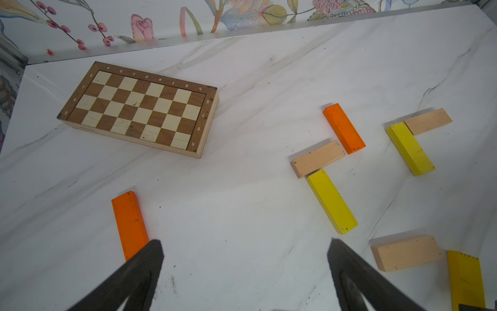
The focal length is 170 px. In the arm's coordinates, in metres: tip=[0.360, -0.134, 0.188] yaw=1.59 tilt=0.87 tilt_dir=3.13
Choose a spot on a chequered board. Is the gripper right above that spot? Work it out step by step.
Chequered board: at (128, 106)
Spot straight below the gripper: (243, 237)
Error right in the picture ≈ -0.194 m
Error up in the picture ≈ 0.191 m
Picture right, in the arm's axes = (cos(yaw), sin(yaw)) = (cos(1.59), sin(1.59)) = (-0.019, 1.000)
Picture up, in the arm's axes = (-sin(yaw), cos(yaw)) = (-1.000, -0.019)
Move = error right × picture right + error up × picture up = -0.194 × (-0.019, 1.000) + 0.191 × (-1.000, -0.019) = (-0.187, -0.198) m
New position = tip + move = (0.360, -0.134) + (-0.187, -0.198) = (0.173, -0.332) m
Length of the move = √((-0.187)² + (-0.198)²) = 0.272 m
Lined up (within 0.02 m)? 0.272 ≥ 0.02, so no
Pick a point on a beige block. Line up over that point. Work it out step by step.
Beige block: at (416, 251)
Spot straight below the gripper: (243, 237)
Error right in the picture ≈ 0.245 m
Error up in the picture ≈ -0.018 m
Picture right, in the arm's axes = (cos(yaw), sin(yaw)) = (cos(1.59), sin(1.59)) = (-0.019, 1.000)
Picture up, in the arm's axes = (-sin(yaw), cos(yaw)) = (-1.000, -0.019)
Move = error right × picture right + error up × picture up = 0.245 × (-0.019, 1.000) + (-0.018) × (-1.000, -0.019) = (0.013, 0.245) m
New position = tip + move = (0.360, -0.134) + (0.013, 0.245) = (0.373, 0.111) m
Length of the move = √(0.013² + 0.245²) = 0.245 m
Lined up before the move (within 0.02 m)? 0.245 ≥ 0.02, so no
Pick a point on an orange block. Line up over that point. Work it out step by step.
Orange block: at (349, 137)
Spot straight below the gripper: (243, 237)
Error right in the picture ≈ 0.185 m
Error up in the picture ≈ 0.146 m
Picture right, in the arm's axes = (cos(yaw), sin(yaw)) = (cos(1.59), sin(1.59)) = (-0.019, 1.000)
Picture up, in the arm's axes = (-sin(yaw), cos(yaw)) = (-1.000, -0.019)
Move = error right × picture right + error up × picture up = 0.185 × (-0.019, 1.000) + 0.146 × (-1.000, -0.019) = (-0.150, 0.182) m
New position = tip + move = (0.360, -0.134) + (-0.150, 0.182) = (0.210, 0.048) m
Length of the move = √((-0.150)² + 0.182²) = 0.236 m
Lined up before the move (within 0.02 m)? 0.236 ≥ 0.02, so no
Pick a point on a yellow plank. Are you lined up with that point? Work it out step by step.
Yellow plank: at (339, 213)
Spot straight below the gripper: (243, 237)
Error right in the picture ≈ 0.143 m
Error up in the picture ≈ 0.030 m
Picture right, in the arm's axes = (cos(yaw), sin(yaw)) = (cos(1.59), sin(1.59)) = (-0.019, 1.000)
Picture up, in the arm's axes = (-sin(yaw), cos(yaw)) = (-1.000, -0.019)
Move = error right × picture right + error up × picture up = 0.143 × (-0.019, 1.000) + 0.030 × (-1.000, -0.019) = (-0.033, 0.142) m
New position = tip + move = (0.360, -0.134) + (-0.033, 0.142) = (0.327, 0.008) m
Length of the move = √((-0.033)² + 0.142²) = 0.146 m
Lined up (within 0.02 m)? 0.146 ≥ 0.02, so no
